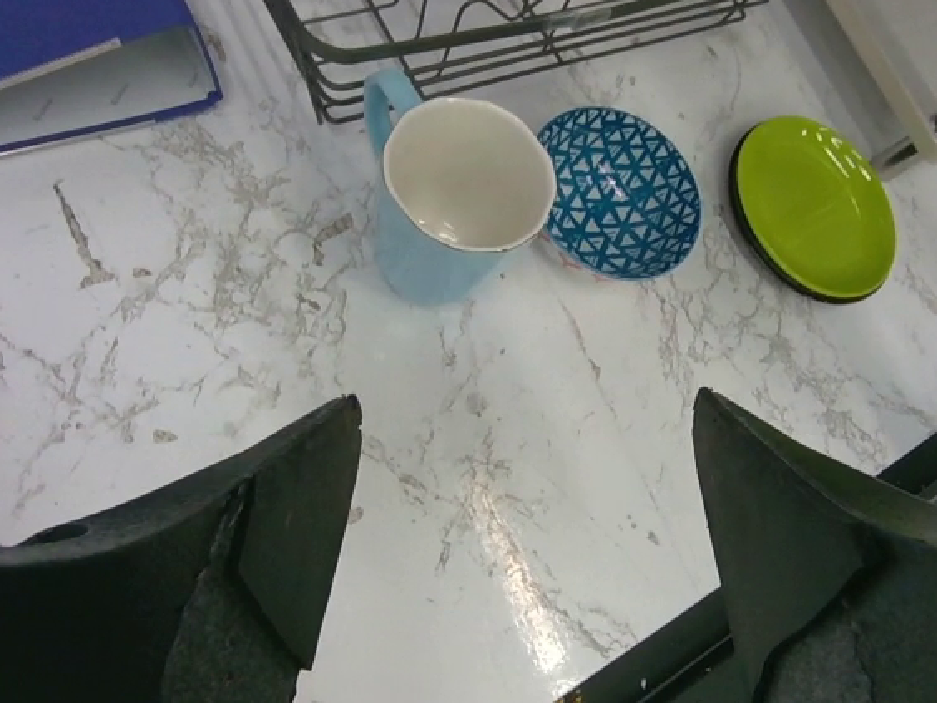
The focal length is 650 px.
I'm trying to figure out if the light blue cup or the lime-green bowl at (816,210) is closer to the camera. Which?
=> light blue cup
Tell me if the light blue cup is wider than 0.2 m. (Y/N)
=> N
